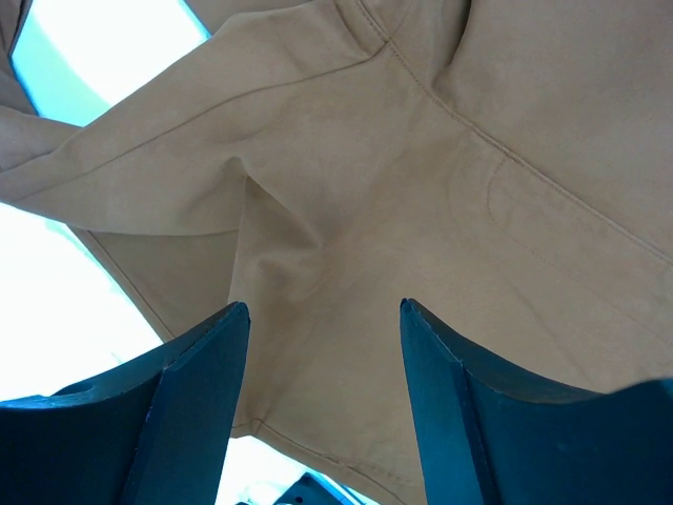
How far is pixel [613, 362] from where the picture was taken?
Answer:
242 mm.
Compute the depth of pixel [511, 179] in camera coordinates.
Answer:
225 mm.
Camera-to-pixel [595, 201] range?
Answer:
222 mm.
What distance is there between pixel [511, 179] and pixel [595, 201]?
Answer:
46 mm.
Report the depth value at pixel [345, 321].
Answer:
275 mm.
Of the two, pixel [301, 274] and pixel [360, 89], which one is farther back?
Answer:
Pixel [301, 274].
